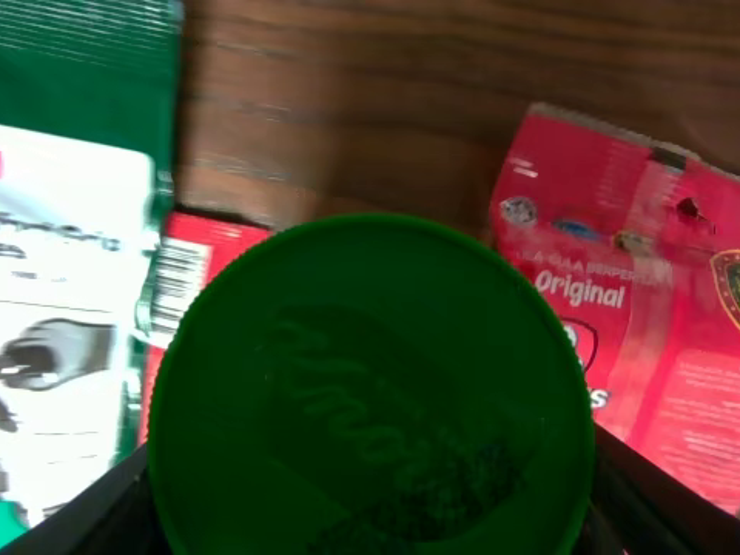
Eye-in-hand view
What is the distance between the camera and the spot at pixel (134, 373)?
Answer:
15.0 centimeters
Which of the spot at pixel (506, 440) and the spot at pixel (37, 270) is the camera farther from?
Answer:
the spot at pixel (37, 270)
What's the range from the camera to the spot at pixel (683, 151)?
Answer:
15.1 centimeters
